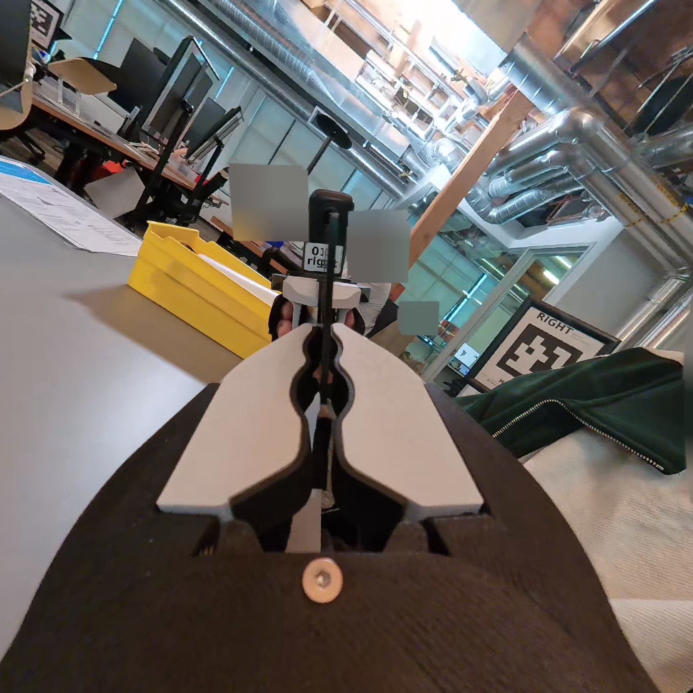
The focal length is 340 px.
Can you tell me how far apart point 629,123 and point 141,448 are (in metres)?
3.867

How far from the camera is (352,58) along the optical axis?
411.6 centimetres

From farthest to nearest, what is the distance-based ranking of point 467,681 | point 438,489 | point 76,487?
point 76,487 → point 438,489 → point 467,681

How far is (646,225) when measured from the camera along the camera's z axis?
254.9 cm

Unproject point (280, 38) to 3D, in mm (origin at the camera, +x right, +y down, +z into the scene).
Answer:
(-893, -4067, 4473)

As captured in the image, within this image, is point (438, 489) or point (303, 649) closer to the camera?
point (303, 649)

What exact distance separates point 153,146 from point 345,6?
2.859 metres

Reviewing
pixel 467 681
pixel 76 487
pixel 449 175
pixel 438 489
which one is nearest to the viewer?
pixel 467 681

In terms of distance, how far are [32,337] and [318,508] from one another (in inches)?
12.32

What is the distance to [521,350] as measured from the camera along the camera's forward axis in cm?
99.2

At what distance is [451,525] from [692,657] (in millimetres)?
287

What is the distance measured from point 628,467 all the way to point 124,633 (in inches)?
15.97

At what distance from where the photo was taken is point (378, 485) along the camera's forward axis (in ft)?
0.221

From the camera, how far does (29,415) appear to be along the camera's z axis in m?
0.221

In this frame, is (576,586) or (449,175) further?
(449,175)

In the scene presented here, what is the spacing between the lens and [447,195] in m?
2.928

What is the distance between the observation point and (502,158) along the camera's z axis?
291.2cm

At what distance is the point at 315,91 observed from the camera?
16.083 ft

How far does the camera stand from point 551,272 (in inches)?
162.42

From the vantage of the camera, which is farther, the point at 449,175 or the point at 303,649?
the point at 449,175

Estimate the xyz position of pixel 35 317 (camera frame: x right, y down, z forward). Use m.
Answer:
(-0.300, -0.027, 0.307)

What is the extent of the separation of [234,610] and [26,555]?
0.199 meters

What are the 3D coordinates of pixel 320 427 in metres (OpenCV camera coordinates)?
(-0.010, 0.030, 0.122)
